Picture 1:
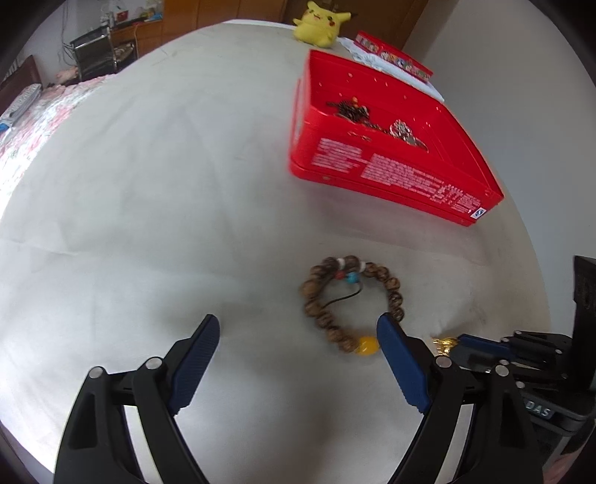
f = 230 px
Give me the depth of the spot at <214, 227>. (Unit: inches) 6.0
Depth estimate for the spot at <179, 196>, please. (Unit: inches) 6.1
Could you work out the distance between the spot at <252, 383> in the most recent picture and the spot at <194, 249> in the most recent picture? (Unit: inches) 3.6
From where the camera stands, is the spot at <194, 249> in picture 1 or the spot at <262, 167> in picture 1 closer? spot at <194, 249> in picture 1
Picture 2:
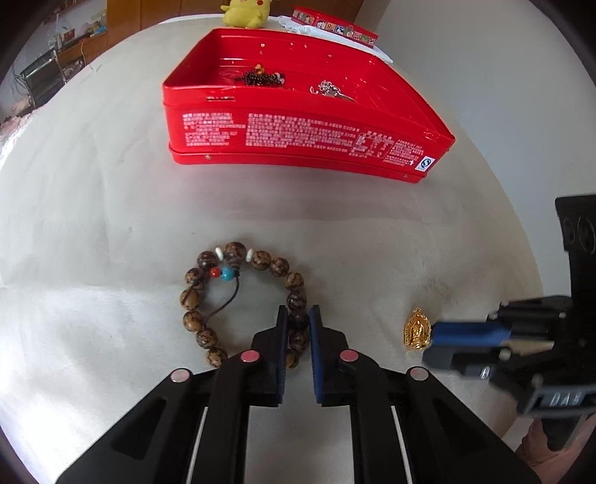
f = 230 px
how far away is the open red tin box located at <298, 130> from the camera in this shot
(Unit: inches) 5.7
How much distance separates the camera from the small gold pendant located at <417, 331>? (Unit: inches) 5.3
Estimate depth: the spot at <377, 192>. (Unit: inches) 7.5
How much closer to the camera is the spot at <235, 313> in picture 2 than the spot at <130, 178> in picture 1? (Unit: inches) 1.2
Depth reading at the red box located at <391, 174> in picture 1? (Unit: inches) 7.1
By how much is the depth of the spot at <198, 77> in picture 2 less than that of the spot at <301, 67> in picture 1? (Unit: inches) 6.5
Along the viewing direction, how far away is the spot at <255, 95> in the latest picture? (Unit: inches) 4.4
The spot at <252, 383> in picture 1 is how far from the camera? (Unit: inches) 4.5
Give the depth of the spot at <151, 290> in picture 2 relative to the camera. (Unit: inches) 4.3
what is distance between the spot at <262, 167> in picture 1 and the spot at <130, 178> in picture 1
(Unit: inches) 4.7
